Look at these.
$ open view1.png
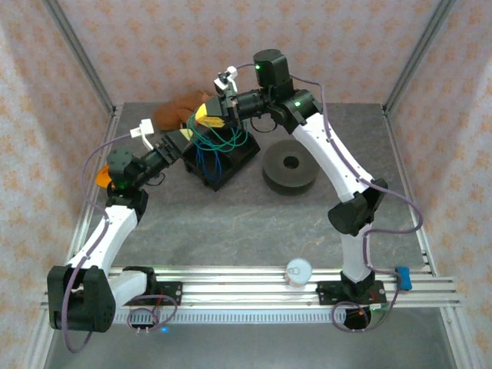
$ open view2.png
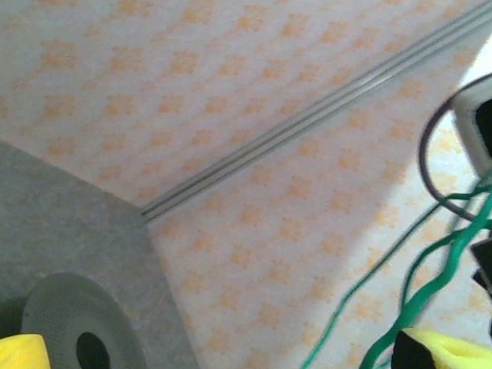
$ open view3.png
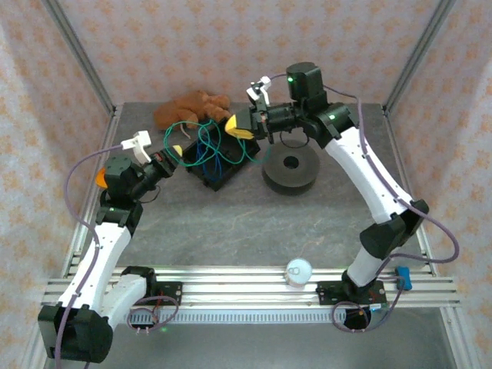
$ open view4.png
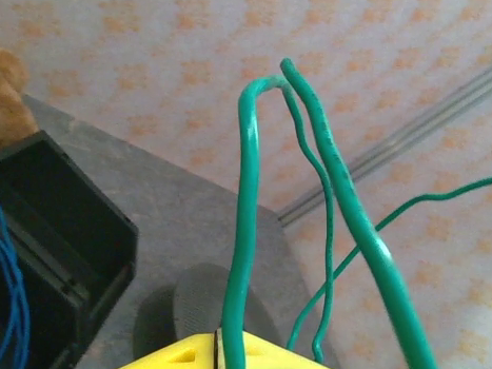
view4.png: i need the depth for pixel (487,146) 84.0cm
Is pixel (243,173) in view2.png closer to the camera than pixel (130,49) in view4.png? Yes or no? no
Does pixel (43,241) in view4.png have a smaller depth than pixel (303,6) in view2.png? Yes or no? yes
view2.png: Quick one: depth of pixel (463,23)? 89.1cm
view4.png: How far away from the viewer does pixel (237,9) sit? 55.8cm
